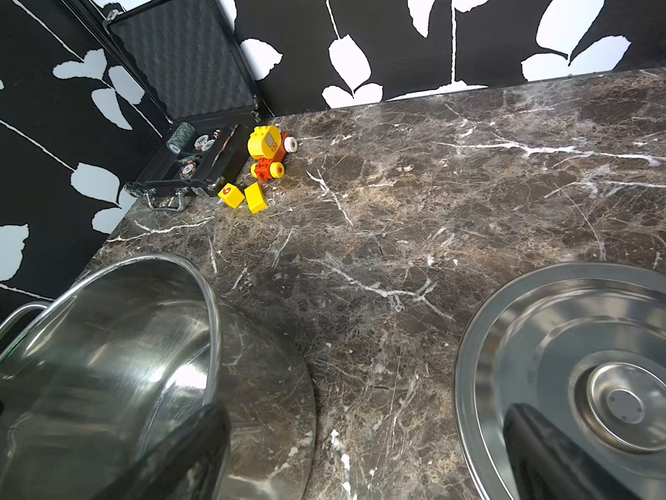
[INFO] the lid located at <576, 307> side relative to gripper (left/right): right
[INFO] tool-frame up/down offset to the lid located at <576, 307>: down by 8.1 centimeters
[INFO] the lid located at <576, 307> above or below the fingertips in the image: above
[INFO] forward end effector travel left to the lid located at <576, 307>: 16.6 centimeters
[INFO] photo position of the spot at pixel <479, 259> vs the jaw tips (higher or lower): higher
